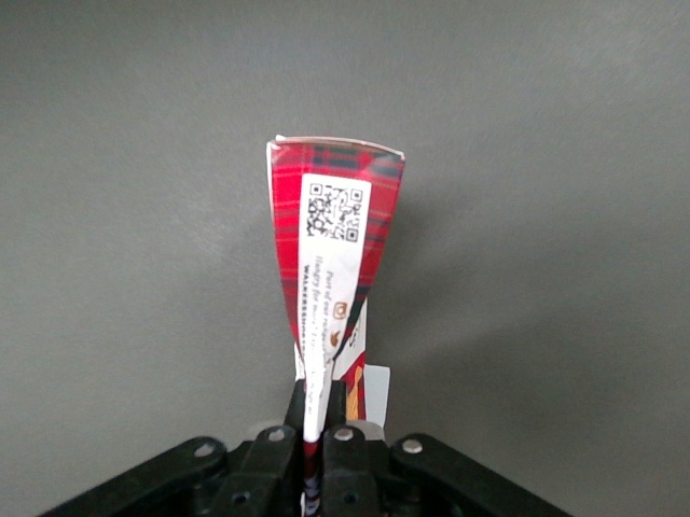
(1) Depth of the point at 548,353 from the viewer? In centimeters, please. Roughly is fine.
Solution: Its depth is about 24 centimeters.
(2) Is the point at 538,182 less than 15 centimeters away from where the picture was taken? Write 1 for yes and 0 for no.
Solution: 0
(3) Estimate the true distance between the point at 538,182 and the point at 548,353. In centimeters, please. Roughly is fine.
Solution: ~10 centimeters
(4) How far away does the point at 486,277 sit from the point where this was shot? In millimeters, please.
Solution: Roughly 234 millimeters.
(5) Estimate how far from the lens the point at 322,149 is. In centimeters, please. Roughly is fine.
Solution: Looks like 12 centimeters.
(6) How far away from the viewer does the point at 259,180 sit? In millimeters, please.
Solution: Approximately 234 millimeters.
